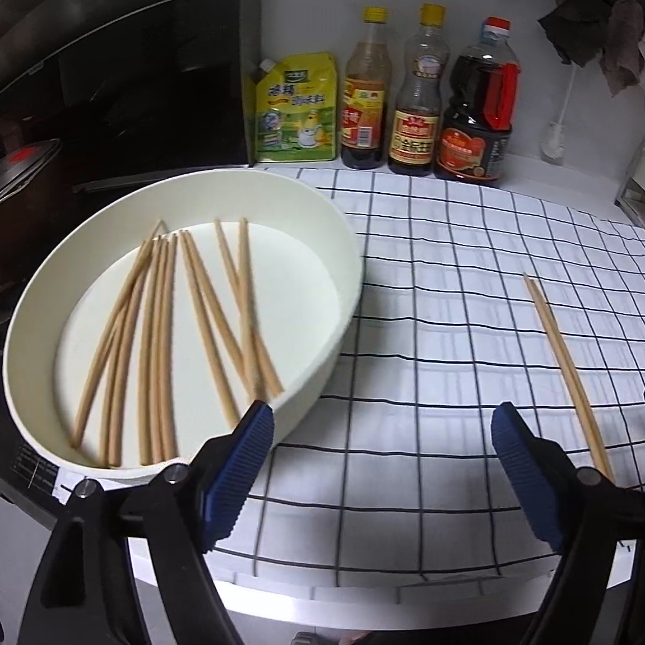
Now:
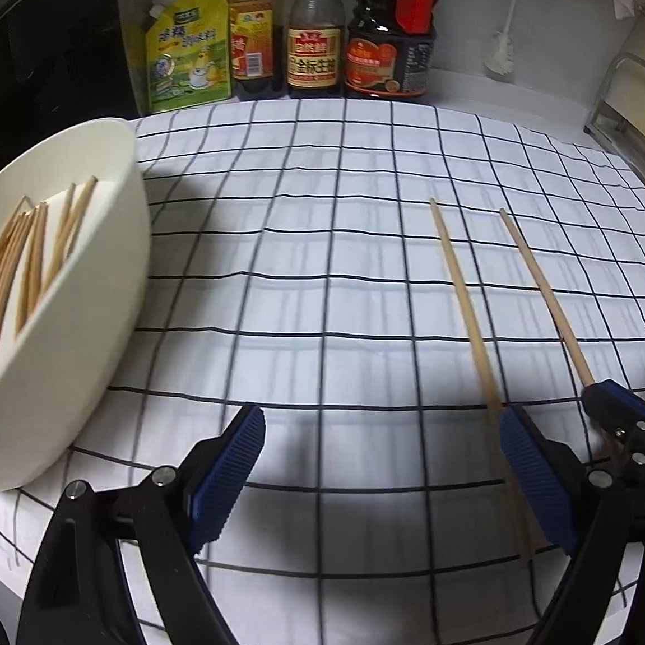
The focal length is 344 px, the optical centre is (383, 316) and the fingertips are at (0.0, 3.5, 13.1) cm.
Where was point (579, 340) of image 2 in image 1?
[618, 370]
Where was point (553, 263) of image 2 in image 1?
[600, 318]
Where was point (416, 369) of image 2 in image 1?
[530, 385]
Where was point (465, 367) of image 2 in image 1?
[557, 384]
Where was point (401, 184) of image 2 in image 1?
[498, 259]
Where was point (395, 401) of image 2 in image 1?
[521, 404]
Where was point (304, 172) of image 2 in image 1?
[428, 243]
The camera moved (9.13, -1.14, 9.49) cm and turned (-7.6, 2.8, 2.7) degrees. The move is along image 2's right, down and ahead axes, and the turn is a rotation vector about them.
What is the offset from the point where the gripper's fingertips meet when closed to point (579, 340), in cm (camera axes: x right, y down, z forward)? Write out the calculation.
In image 1: (618, 370)
Lens distortion: too large to triangulate
Depth ≈ 19.4 cm
Right of the camera ≈ 12.5 cm
Down from the camera ≈ 1.6 cm
From the fingertips = (right, down, depth) - fingertips = (12.5, 1.6, 19.4) - (0.0, 3.5, 13.1) = (12.5, -1.9, 6.3) cm
Between the fingers? no
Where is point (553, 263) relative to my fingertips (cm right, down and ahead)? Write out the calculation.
In image 1: (600, 318)
Lens distortion: too large to triangulate
Depth ≈ 23.2 cm
Right of the camera ≈ 12.7 cm
Down from the camera ≈ -4.0 cm
From the fingertips = (right, down, depth) - fingertips = (12.7, -4.0, 23.2) - (0.0, 3.5, 13.1) = (12.7, -7.5, 10.1) cm
Between the fingers? no
